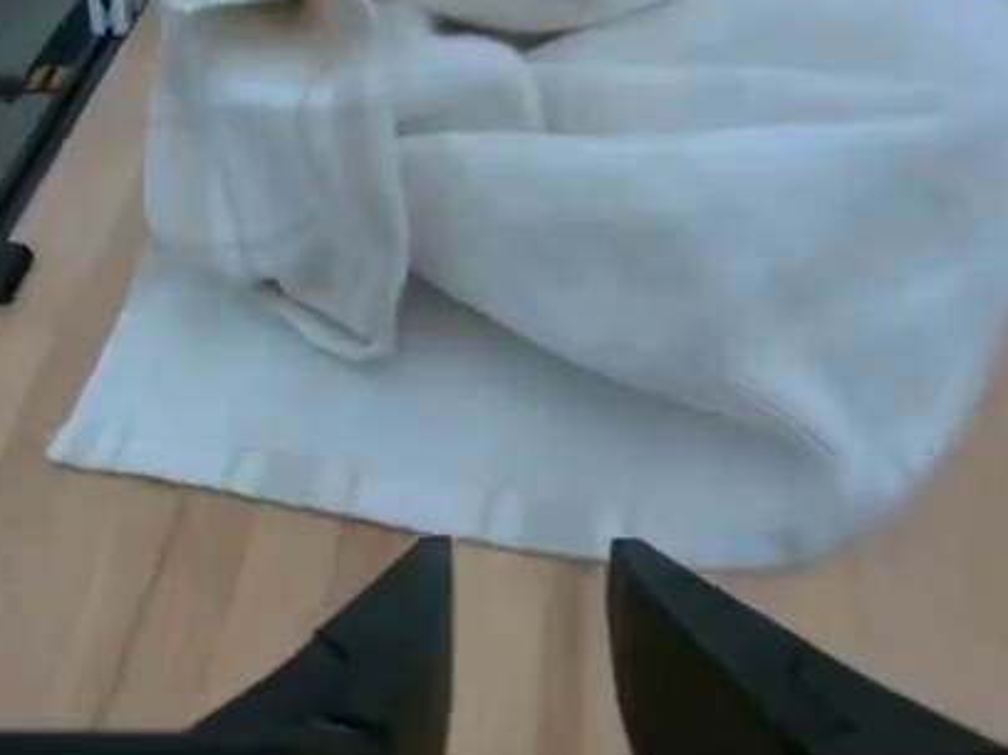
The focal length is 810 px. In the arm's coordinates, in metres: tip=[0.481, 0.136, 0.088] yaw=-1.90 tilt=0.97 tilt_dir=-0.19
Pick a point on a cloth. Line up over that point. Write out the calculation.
Cloth: at (736, 191)
Going straight down, the gripper lands at: (585, 729)
Offset right in the image ≈ 0.046 m
Offset up in the image ≈ 0.099 m
Image right, in the arm's axes = (cos(yaw), sin(yaw)) = (cos(-1.90), sin(-1.90)) = (-0.323, -0.946)
Image up, in the arm's axes = (-sin(yaw), cos(yaw)) = (0.946, -0.323)
Move = offset right × image right + offset up × image up = 0.046 × (-0.323, -0.946) + 0.099 × (0.946, -0.323) = (0.079, -0.075) m
Target = tip + move = (0.481, 0.136) + (0.079, -0.075) = (0.560, 0.061) m
Length of the move = √(0.079² + (-0.075)²) = 0.109 m
Lined up already (within 0.02 m)? 0.109 ≥ 0.02, so no
